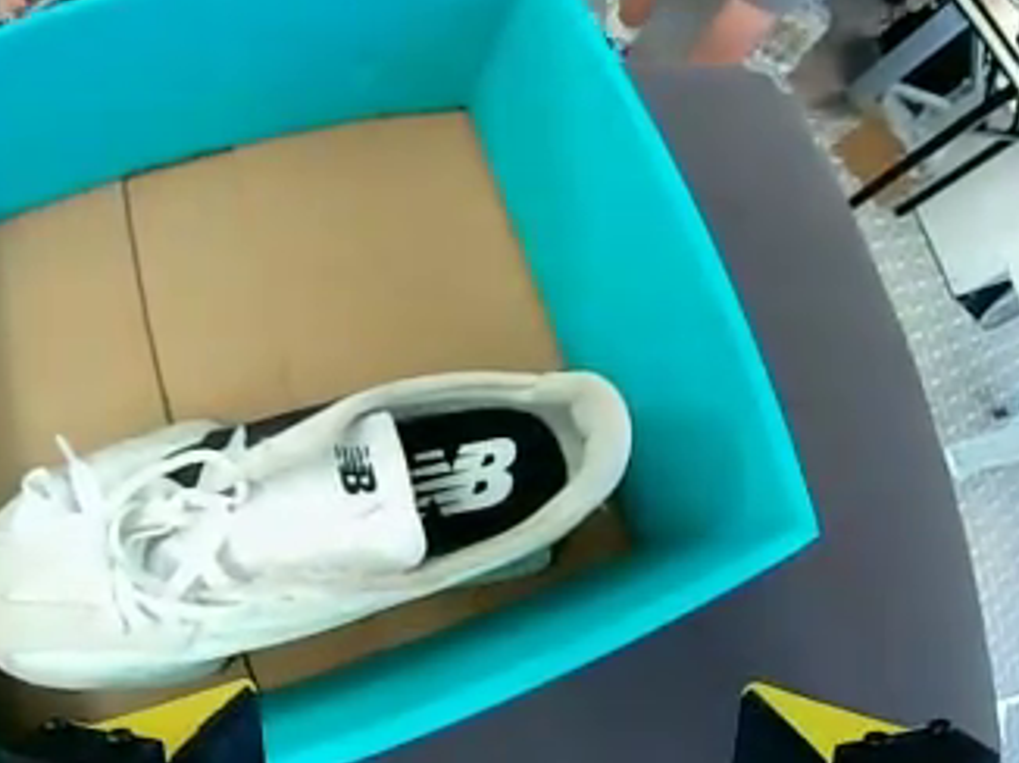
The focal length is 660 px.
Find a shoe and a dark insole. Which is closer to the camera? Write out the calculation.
Shoe: pixel (195, 545), depth ≈ 20.7 cm
Dark insole: pixel (489, 467), depth ≈ 28.8 cm
Comparison: 20.7 < 28.8
Answer: shoe
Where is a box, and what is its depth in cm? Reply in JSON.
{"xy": [176, 70], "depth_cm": 24.4}
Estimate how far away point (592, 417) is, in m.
0.231
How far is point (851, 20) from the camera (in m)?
1.920
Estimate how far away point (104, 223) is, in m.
0.295
